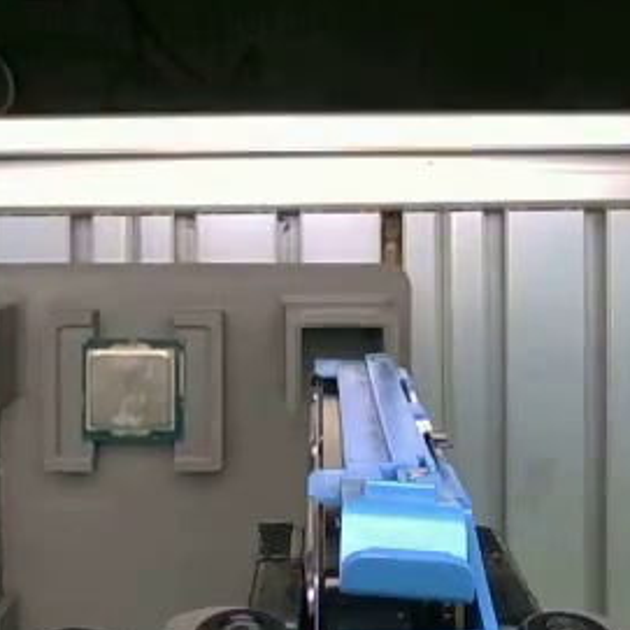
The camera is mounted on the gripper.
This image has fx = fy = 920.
Would you mind estimating how wide the processor chip at pixel (x=133, y=396) is? (in mm) Answer in JSON.
=> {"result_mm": 35}
Let me know the depth of the processor chip at pixel (x=133, y=396). (in mm) Answer in JSON.
=> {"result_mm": 334}
